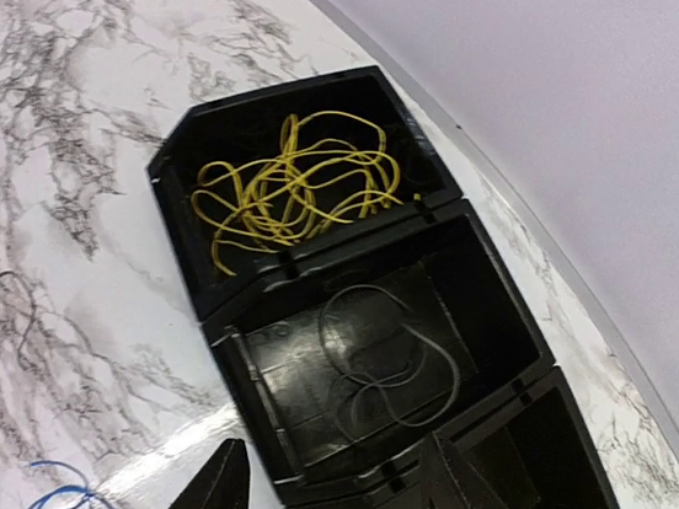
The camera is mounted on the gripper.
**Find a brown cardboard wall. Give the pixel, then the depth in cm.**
I can't tell, because I don't see any brown cardboard wall.

